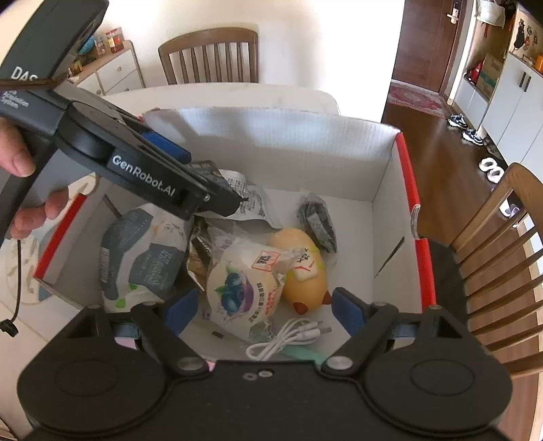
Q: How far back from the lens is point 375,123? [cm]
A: About 20.1 centimeters.
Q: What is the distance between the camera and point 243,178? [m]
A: About 0.276 meters.
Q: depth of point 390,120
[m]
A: About 1.702 meters.
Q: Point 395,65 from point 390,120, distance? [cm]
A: About 97.0 centimeters.
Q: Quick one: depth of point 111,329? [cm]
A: About 6.5 centimeters.
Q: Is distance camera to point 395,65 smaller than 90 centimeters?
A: No.
